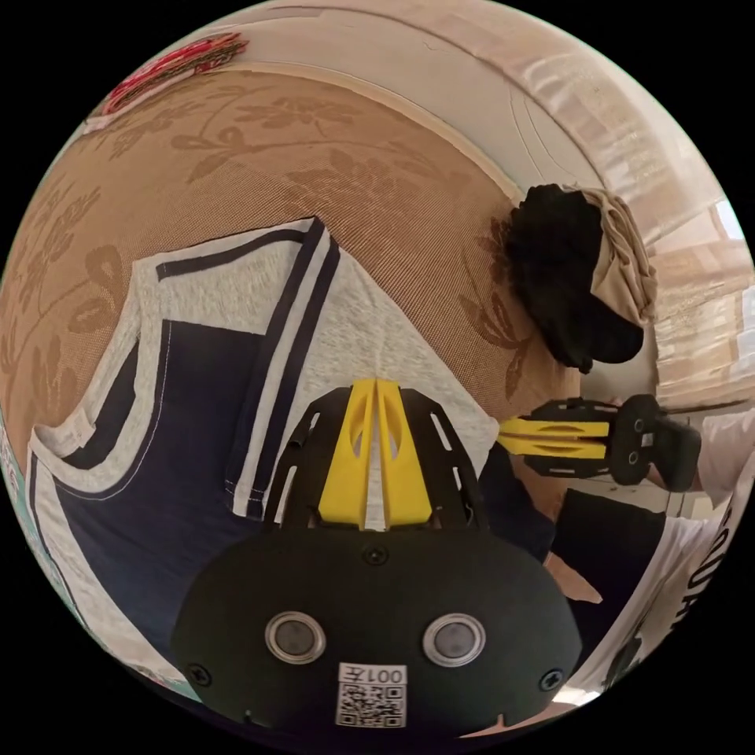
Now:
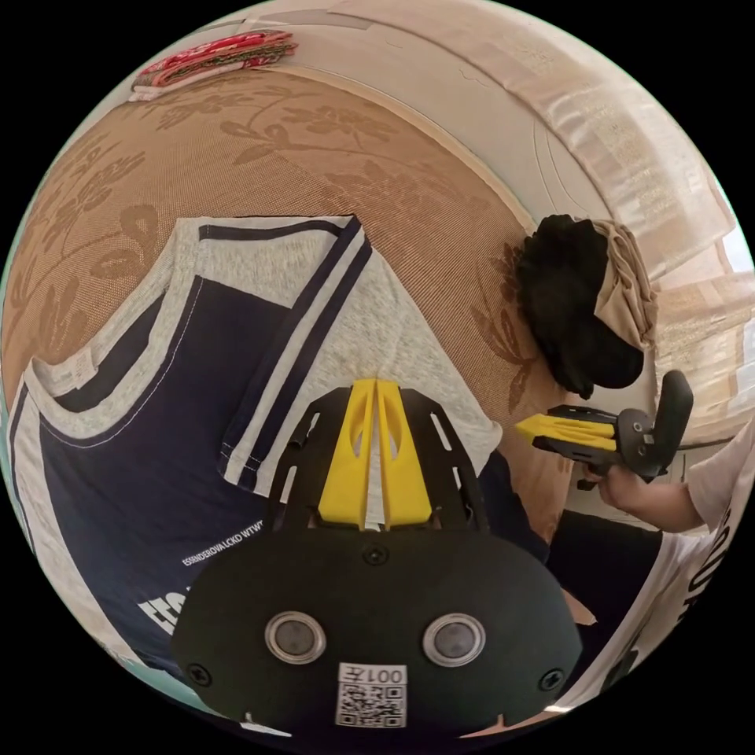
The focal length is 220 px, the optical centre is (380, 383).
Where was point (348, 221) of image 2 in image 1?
[310, 224]
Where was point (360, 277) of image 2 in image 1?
[332, 286]
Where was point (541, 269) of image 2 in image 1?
[531, 243]
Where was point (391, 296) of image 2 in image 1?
[369, 303]
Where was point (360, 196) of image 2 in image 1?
[327, 192]
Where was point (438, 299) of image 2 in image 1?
[422, 294]
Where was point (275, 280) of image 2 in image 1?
[242, 307]
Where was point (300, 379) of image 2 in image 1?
[285, 410]
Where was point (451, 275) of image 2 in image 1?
[434, 264]
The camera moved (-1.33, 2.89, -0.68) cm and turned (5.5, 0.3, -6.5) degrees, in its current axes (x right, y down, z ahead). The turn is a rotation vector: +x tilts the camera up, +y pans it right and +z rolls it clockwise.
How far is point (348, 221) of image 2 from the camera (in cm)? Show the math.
Same point in image 1: (310, 224)
Lens distortion: too large to triangulate
Depth ≈ 18.8 cm
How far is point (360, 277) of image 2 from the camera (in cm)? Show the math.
Same point in image 1: (332, 286)
Lens distortion: too large to triangulate
Depth ≈ 18.5 cm
